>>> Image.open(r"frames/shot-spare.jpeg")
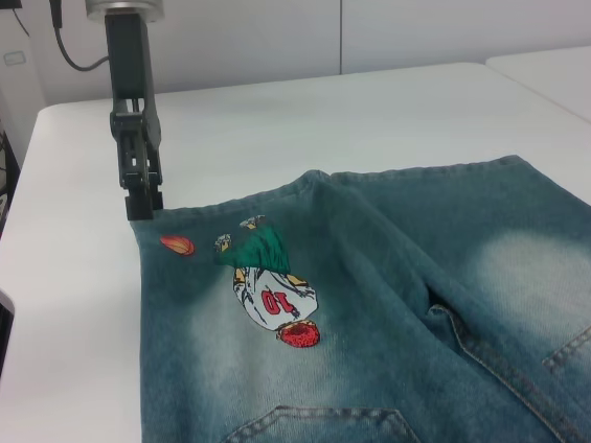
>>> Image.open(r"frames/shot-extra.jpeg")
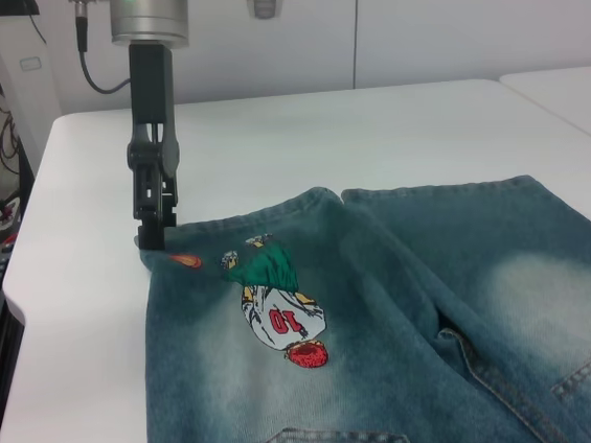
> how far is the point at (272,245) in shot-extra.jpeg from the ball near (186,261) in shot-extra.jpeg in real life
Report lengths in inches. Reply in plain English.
About 2.7 in, straight-line.
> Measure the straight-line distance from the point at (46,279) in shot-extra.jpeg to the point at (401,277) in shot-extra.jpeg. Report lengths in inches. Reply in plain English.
It's about 10.2 in.
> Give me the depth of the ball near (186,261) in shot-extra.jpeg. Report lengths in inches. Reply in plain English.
Somewhere near 18.6 in.
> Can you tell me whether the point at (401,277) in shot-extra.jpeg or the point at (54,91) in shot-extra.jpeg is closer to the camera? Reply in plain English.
The point at (401,277) in shot-extra.jpeg.
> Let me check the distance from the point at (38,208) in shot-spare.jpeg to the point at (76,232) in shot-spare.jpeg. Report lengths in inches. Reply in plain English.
That's roughly 2.5 in.
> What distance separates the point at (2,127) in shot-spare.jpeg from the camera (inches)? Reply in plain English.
59.8 in.
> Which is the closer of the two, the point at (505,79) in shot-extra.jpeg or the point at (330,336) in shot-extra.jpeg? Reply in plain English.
The point at (330,336) in shot-extra.jpeg, it seems.
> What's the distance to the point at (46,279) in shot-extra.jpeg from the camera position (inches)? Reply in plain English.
About 18.5 in.
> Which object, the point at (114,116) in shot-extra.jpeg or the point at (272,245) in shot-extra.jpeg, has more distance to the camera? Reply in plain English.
I'd go with the point at (114,116) in shot-extra.jpeg.
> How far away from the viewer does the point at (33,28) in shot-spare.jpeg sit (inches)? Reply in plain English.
Its depth is about 29.2 in.
